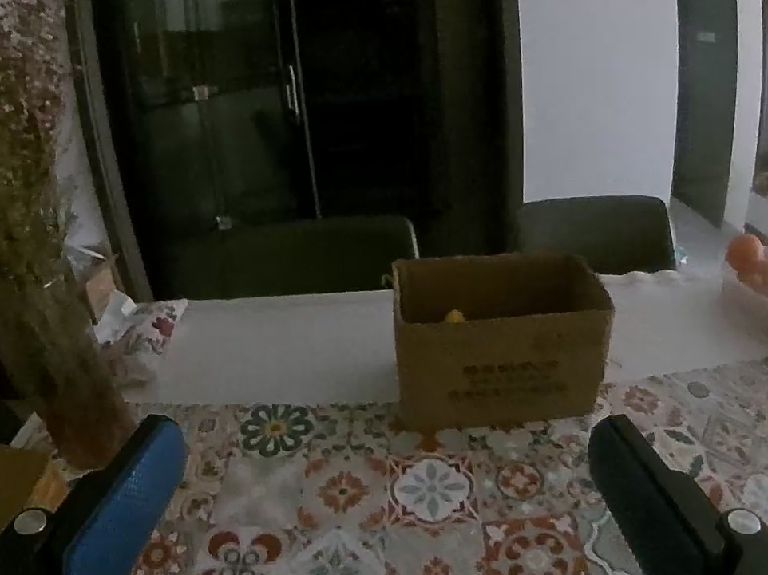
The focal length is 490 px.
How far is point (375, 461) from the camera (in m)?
0.514
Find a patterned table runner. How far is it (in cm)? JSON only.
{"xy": [393, 504], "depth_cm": 45.8}
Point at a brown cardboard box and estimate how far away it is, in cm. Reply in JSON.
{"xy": [500, 344], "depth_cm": 48.6}
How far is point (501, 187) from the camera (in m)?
1.693
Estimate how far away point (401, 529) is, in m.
0.429
